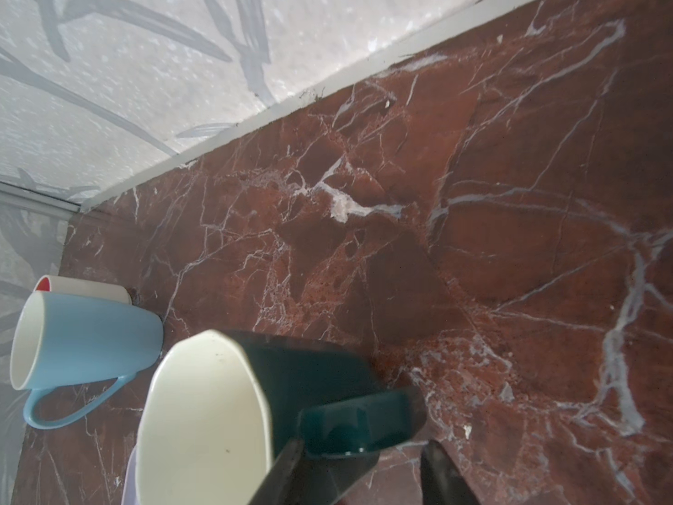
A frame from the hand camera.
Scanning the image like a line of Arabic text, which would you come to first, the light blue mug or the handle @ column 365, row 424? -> the handle
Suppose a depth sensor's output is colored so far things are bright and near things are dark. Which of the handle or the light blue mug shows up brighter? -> the light blue mug
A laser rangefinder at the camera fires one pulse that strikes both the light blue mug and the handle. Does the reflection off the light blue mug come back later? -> yes
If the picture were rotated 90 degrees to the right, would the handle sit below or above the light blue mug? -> below
